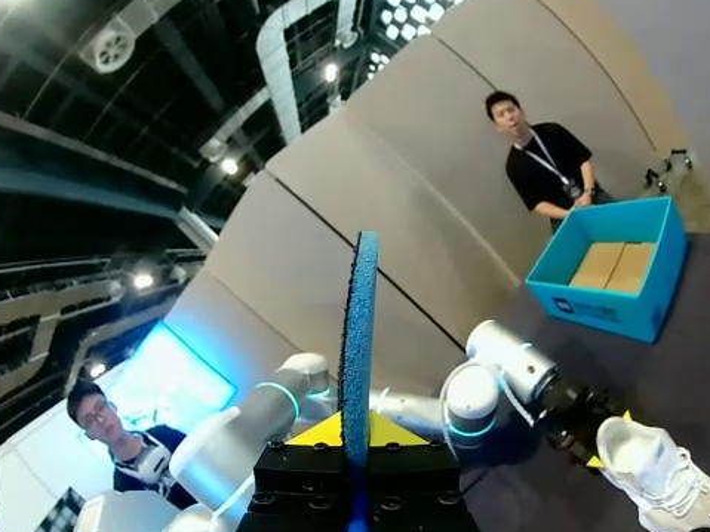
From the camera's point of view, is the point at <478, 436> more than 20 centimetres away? yes
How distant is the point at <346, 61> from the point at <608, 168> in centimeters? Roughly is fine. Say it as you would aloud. five hundred twenty centimetres
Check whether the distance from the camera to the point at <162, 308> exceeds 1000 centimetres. no
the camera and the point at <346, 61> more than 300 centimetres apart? yes
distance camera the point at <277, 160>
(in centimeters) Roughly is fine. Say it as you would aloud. one hundred sixty-three centimetres
